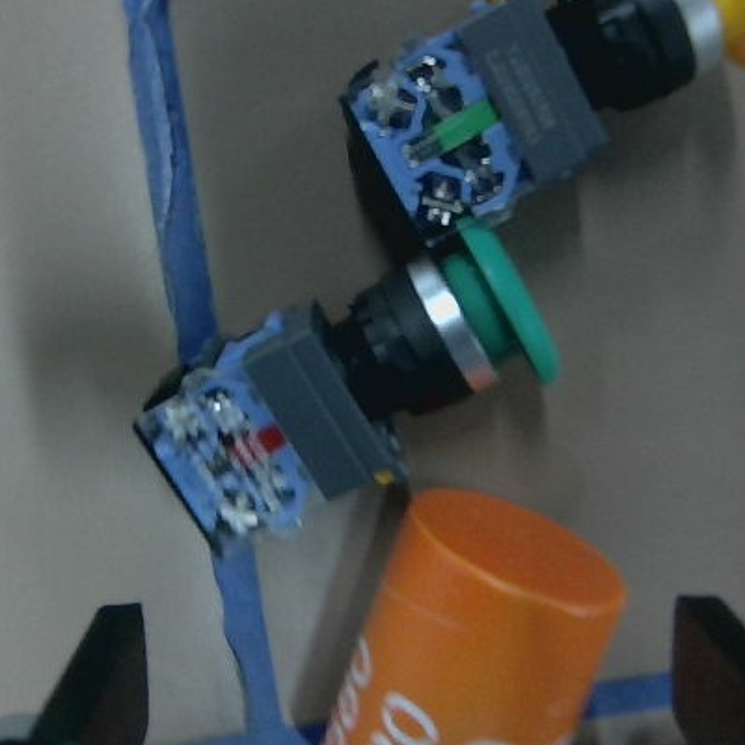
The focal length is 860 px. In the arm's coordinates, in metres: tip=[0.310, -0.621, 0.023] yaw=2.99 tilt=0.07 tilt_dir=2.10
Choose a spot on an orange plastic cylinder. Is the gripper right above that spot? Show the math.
Orange plastic cylinder: pixel (477, 623)
Spot straight below the gripper: (397, 601)
Gap right in the image: about 0.014 m
Gap up in the image: about 0.000 m
Image right, in the arm's axes = (cos(yaw), sin(yaw)) = (cos(2.99), sin(2.99)) = (-0.989, 0.151)
Image up, in the arm's axes = (-sin(yaw), cos(yaw)) = (-0.151, -0.989)
Move = gap right * image right + gap up * image up = 0.014 * (-0.989, 0.151) + 0.000 * (-0.151, -0.989) = (-0.014, 0.002) m
New position = tip + move = (0.310, -0.621) + (-0.014, 0.002) = (0.296, -0.619) m
Length of the move = sqrt((-0.014)^2 + 0.002^2) = 0.014 m
Lined up (within 0.02 m)? 0.014 < 0.02, so yes
